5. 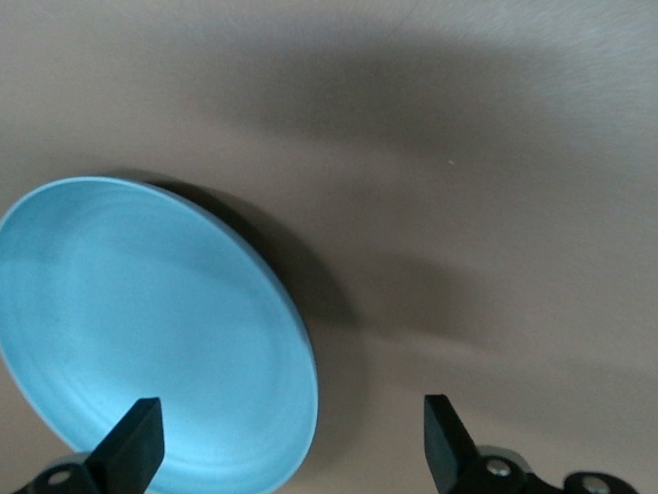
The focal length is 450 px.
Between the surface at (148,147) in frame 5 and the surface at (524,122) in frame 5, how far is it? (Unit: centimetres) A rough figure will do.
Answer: 17 centimetres or so.
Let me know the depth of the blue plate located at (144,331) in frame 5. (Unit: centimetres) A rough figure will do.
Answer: Its depth is about 26 centimetres.
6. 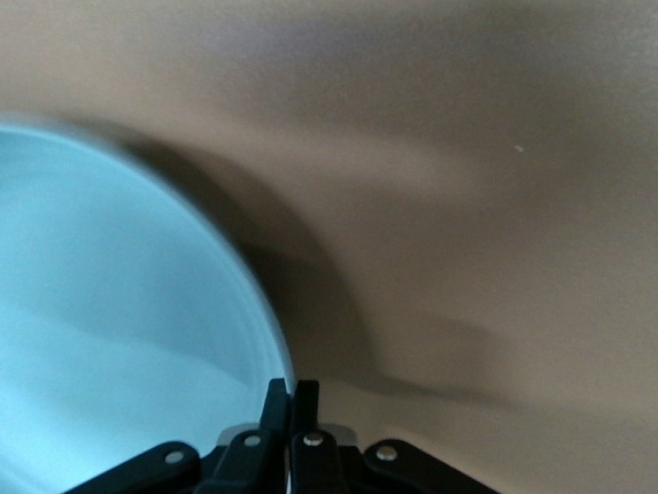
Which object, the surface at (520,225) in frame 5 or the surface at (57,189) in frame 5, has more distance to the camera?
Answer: The surface at (57,189) in frame 5 is further away.
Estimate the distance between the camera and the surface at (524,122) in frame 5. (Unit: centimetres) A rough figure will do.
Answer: The depth is 17 centimetres.
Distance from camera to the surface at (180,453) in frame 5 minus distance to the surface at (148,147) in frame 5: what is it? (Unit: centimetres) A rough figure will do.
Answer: Depth difference is 7 centimetres.
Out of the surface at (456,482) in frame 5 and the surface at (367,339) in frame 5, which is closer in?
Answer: The surface at (456,482) in frame 5 is the nearer one.
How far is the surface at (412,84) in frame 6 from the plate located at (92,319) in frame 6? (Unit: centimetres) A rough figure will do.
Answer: Estimated: 16 centimetres.
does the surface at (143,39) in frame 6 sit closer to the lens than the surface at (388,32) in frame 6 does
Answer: No
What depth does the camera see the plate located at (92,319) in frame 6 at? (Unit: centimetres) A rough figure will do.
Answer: I'd say 19 centimetres.
